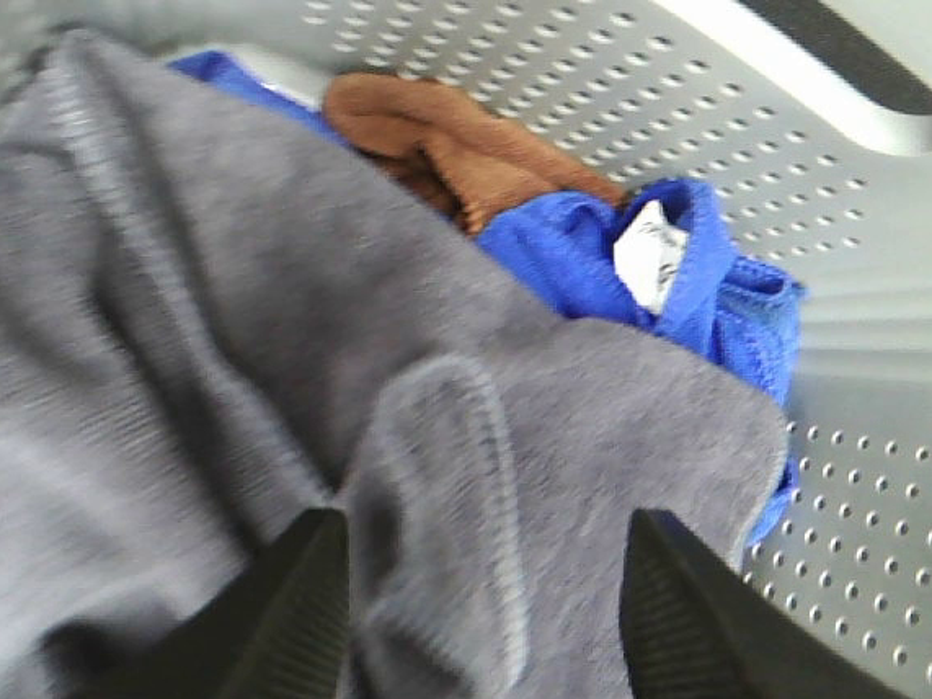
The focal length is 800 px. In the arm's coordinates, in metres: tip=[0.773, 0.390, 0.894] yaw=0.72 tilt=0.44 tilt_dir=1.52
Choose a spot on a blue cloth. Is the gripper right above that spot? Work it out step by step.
Blue cloth: at (732, 306)
Going straight down, the gripper lands at: (401, 486)
Error right in the picture: about 0.125 m
Error up in the picture: about 0.042 m
Picture right, in the arm's axes = (cos(yaw), sin(yaw)) = (cos(0.72), sin(0.72)) = (0.752, 0.659)
Picture up, in the arm's axes = (-sin(yaw), cos(yaw)) = (-0.659, 0.752)
Move = error right * picture right + error up * picture up = 0.125 * (0.752, 0.659) + 0.042 * (-0.659, 0.752) = (0.066, 0.114) m
New position = tip + move = (0.773, 0.390) + (0.066, 0.114) = (0.839, 0.504) m
Length of the move = sqrt(0.066^2 + 0.114^2) = 0.132 m
Lined up (within 0.02 m)? 0.132 >= 0.02, so no
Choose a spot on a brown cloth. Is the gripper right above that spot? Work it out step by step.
Brown cloth: at (470, 162)
Going straight down, the gripper lands at: (401, 486)
Error right in the picture: about 0.036 m
Error up in the picture: about 0.084 m
Picture right, in the arm's axes = (cos(yaw), sin(yaw)) = (cos(0.72), sin(0.72)) = (0.752, 0.659)
Picture up, in the arm's axes = (-sin(yaw), cos(yaw)) = (-0.659, 0.752)
Move = error right * picture right + error up * picture up = 0.036 * (0.752, 0.659) + 0.084 * (-0.659, 0.752) = (-0.028, 0.087) m
New position = tip + move = (0.773, 0.390) + (-0.028, 0.087) = (0.745, 0.477) m
Length of the move = sqrt((-0.028)^2 + 0.087^2) = 0.091 m
Lined up (within 0.02 m)? 0.091 >= 0.02, so no
